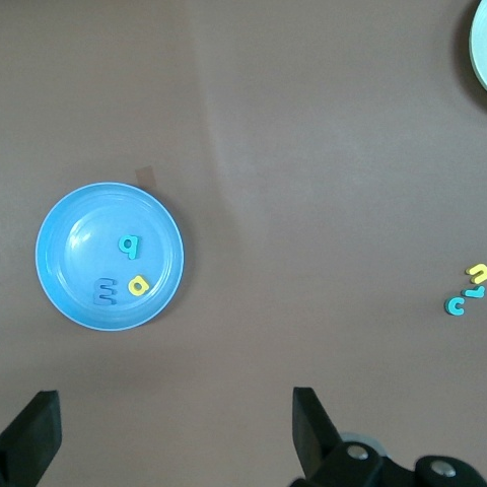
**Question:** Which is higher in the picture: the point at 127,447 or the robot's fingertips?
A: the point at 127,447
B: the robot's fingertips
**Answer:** B: the robot's fingertips

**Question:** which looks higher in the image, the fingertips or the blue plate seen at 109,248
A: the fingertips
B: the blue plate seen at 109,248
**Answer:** B: the blue plate seen at 109,248

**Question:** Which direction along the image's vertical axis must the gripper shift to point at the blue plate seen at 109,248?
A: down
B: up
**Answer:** B: up

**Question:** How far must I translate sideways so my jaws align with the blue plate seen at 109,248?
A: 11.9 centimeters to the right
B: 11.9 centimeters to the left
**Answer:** B: 11.9 centimeters to the left

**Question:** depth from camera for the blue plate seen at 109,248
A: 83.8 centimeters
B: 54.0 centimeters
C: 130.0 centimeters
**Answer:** B: 54.0 centimeters

